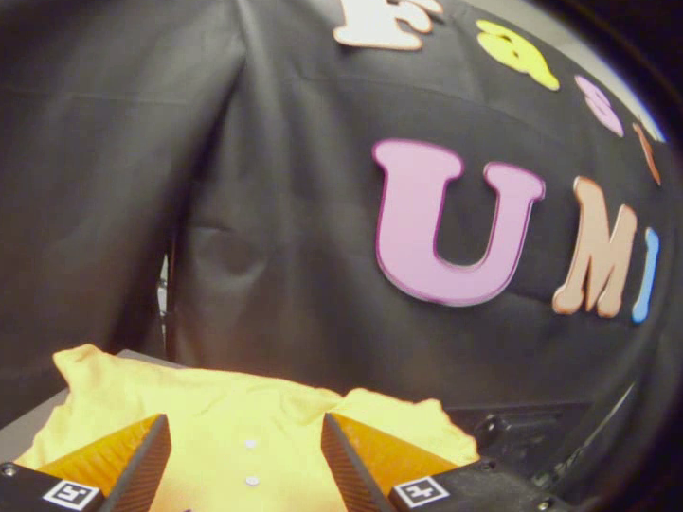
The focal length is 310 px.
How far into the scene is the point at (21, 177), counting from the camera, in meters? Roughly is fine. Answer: 0.23 meters
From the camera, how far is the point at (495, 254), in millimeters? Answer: 504 millimeters
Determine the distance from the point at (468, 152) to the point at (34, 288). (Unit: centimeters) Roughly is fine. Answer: 72 centimeters
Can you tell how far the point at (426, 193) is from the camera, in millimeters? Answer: 492 millimeters
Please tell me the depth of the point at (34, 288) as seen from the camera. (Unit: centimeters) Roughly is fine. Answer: 27 centimeters
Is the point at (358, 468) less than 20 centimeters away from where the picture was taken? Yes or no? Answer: Yes
